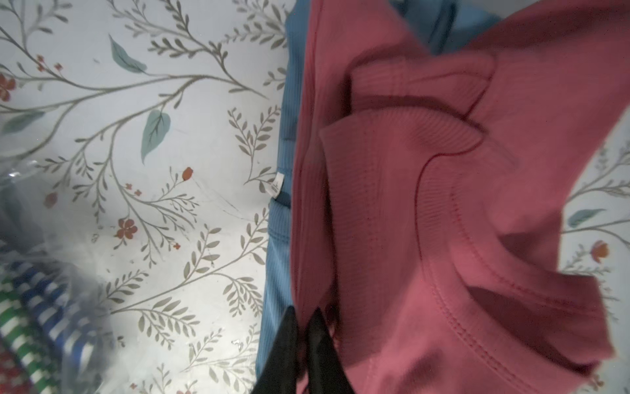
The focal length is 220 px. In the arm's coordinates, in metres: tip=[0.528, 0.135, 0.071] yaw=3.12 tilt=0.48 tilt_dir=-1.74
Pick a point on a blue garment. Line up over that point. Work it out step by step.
Blue garment: at (279, 238)
Going straight down, the gripper lands at: (307, 319)
Offset right in the picture: about -0.015 m
Offset up in the picture: about 0.025 m
Picture right, in the arm's axes = (cos(yaw), sin(yaw)) = (cos(3.12), sin(3.12)) = (-1.000, 0.022)
Picture up, in the arm's axes = (-sin(yaw), cos(yaw)) = (-0.022, -1.000)
Move = offset right * picture right + offset up * picture up = -0.015 * (-1.000, 0.022) + 0.025 * (-0.022, -1.000) = (0.014, -0.025) m
Target = tip + move = (0.528, 0.135) + (0.014, -0.025) = (0.542, 0.110) m
Distance to move = sqrt(0.014^2 + (-0.025)^2) = 0.029 m
Lined up already (within 0.02 m)? 0.029 >= 0.02, so no
